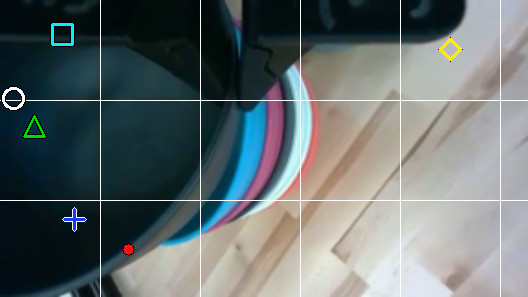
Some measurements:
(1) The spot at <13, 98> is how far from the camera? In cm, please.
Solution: The camera is 14.4 centimetres from the spot at <13, 98>.
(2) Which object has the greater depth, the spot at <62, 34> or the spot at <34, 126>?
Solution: The spot at <34, 126> is farther.
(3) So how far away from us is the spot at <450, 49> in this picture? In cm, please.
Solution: Maybe 21.9 centimetres.
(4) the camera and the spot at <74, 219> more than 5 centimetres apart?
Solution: yes
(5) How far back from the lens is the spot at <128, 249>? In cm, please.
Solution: The camera is 8.6 centimetres from the spot at <128, 249>.
